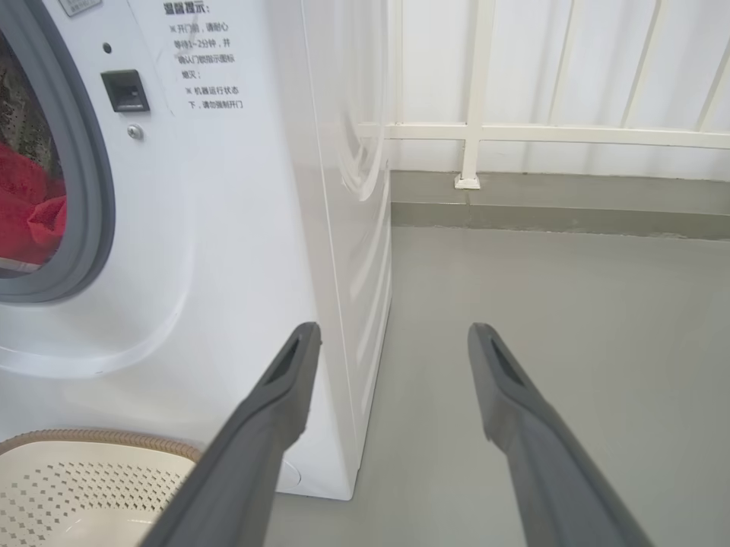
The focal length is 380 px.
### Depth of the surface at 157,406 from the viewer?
Approximately 355mm.

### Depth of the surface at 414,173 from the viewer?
Approximately 1081mm.

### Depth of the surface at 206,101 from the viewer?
Approximately 182mm.

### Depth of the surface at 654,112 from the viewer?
Approximately 888mm.

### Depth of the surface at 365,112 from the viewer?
Approximately 362mm.

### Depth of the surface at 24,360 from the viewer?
Approximately 369mm.

